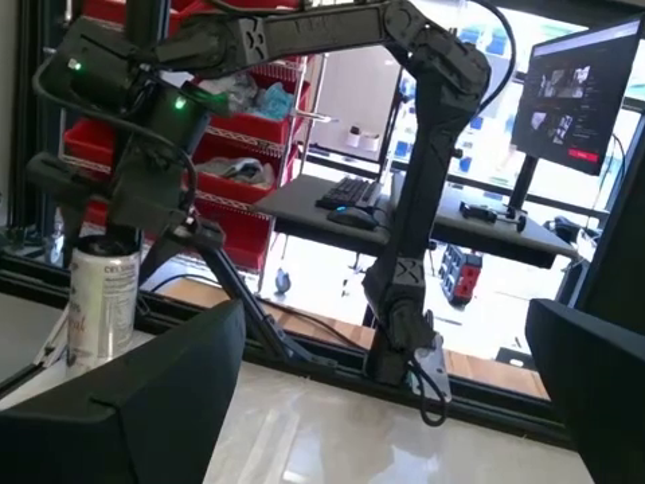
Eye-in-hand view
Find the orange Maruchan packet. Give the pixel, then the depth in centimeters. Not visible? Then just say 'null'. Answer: null
